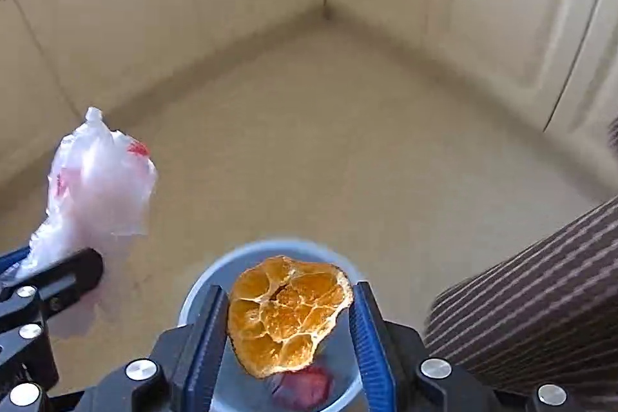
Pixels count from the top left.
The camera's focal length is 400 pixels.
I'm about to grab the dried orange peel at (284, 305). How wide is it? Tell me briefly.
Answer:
Somewhere near 3.2 centimeters.
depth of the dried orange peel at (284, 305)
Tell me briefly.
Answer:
I'd say 11.6 centimeters.
